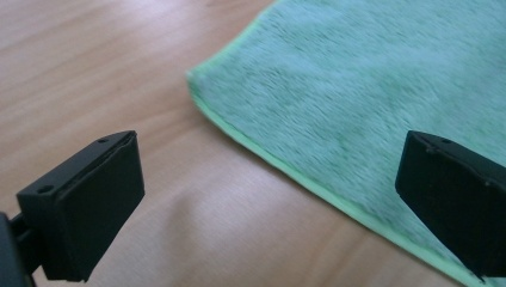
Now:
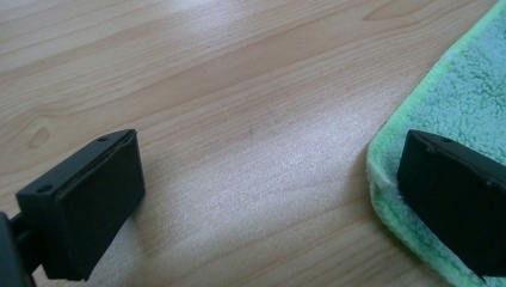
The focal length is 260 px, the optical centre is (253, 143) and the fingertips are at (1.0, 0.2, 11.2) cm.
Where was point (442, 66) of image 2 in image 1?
[256, 25]
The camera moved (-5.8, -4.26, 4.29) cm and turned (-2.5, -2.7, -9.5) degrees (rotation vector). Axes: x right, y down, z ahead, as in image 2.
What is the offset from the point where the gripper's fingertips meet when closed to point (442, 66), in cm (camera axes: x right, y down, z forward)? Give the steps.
In image 1: (256, 25)
Lens distortion: small
Corrected for the turn = (256, 25) rotated by (2.5, 2.7, 9.5) degrees = (289, 14)
Shift in x = 289 - 442 = -153 px
Pixels from centre = 289 - 253 = 36 px
Depth = (focal length · move right - pixels from centre · move ahead) / shift = (260 · (-5.8) - 36 · 4.29) / (-153) = (-1508 - 154.44) / (-153) = -1662.44 / (-153) = 10.9 cm
Right of the camera = (x - centre x) · depth / focal length = (442 - 253) · 10.9 / 260 = 7.9 cm
Down from the camera = (y - centre y) · depth / focal length = (66 - 143) · 10.9 / 260 = -3.2 cm
Offset = (right, down, depth) - fingertips = (7.9, -3.2, 10.9) - (1.0, 0.2, 11.2) = (6.9, -3.4, -0.3) cm
If I closed now, would that point be between the fingertips? no
